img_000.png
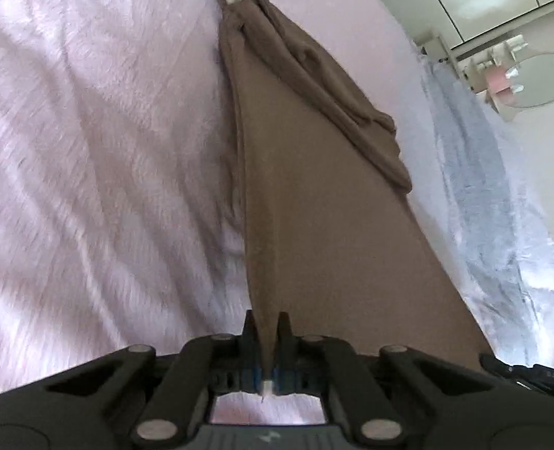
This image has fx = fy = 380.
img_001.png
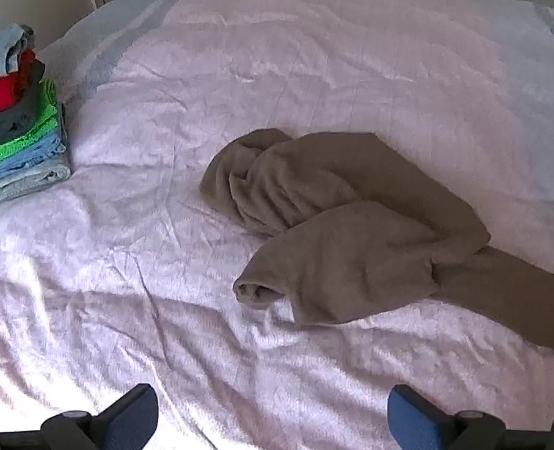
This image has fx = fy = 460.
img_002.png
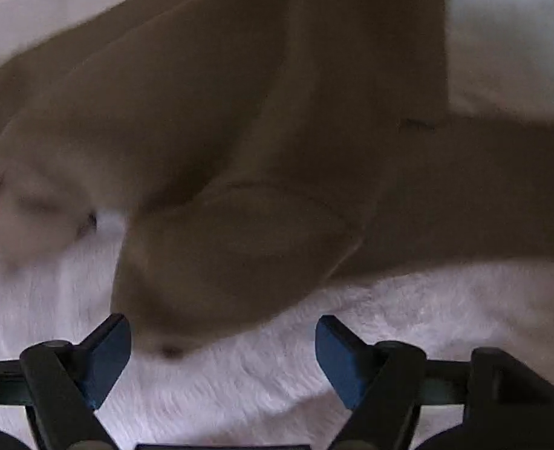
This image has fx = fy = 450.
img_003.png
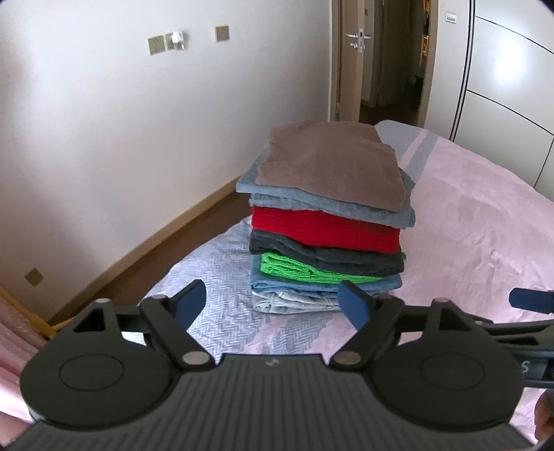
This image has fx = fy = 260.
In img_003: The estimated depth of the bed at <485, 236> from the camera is 23.4 inches.
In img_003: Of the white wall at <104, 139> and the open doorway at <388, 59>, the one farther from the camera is the open doorway.
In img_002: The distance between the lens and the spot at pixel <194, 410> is 7.1 inches.
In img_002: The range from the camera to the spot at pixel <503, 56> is 11.1 inches.
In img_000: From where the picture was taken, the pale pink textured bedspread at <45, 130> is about 6.1 inches away.
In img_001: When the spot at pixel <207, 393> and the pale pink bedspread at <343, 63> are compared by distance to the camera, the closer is the spot at pixel <207, 393>.
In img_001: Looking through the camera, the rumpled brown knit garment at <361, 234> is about 18.9 inches away.
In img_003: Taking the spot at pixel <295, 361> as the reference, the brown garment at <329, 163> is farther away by 11.5 inches.
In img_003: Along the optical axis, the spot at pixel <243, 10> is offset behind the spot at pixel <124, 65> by 10.2 inches.
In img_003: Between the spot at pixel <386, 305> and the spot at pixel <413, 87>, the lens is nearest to the spot at pixel <386, 305>.
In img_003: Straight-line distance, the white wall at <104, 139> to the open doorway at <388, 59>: 127.2 inches.
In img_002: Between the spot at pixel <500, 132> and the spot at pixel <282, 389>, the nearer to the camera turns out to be the spot at pixel <282, 389>.
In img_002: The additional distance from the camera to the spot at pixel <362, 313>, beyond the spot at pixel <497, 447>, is 5.4 inches.
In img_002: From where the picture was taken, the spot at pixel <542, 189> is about 8.6 inches away.
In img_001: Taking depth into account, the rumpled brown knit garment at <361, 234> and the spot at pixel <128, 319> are 10.7 inches apart.
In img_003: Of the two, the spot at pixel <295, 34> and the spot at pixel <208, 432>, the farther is the spot at pixel <295, 34>.
